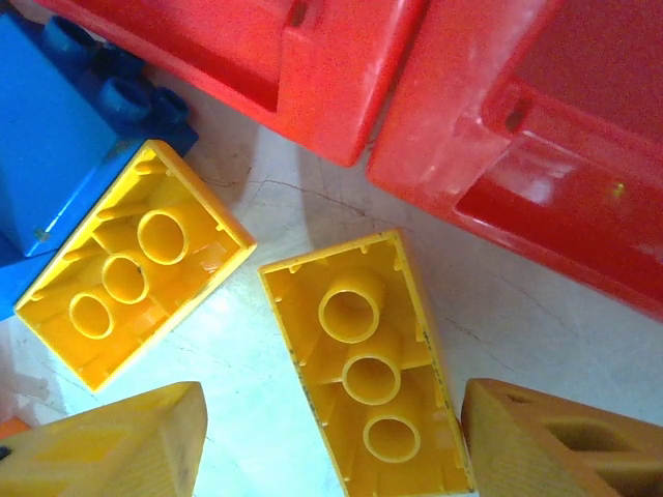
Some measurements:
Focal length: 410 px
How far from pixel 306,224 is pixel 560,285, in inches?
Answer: 2.6
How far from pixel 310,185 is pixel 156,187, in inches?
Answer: 1.6
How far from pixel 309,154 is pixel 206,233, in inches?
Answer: 1.3
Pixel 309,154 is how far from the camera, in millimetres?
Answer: 103
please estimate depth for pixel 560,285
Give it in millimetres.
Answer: 99
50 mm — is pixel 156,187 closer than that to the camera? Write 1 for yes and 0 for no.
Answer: 0
